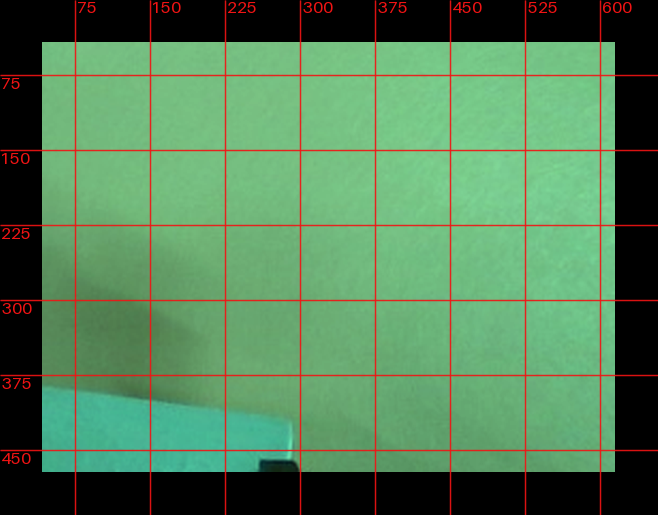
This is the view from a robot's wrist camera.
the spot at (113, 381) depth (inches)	8.6
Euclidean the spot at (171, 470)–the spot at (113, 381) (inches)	3.1
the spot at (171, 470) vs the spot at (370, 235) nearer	spot at (171, 470)
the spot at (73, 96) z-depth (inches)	7.9
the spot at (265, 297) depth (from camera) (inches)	8.7
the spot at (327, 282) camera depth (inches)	8.7
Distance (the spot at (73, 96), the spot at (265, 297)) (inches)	2.8
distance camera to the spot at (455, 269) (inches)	8.9
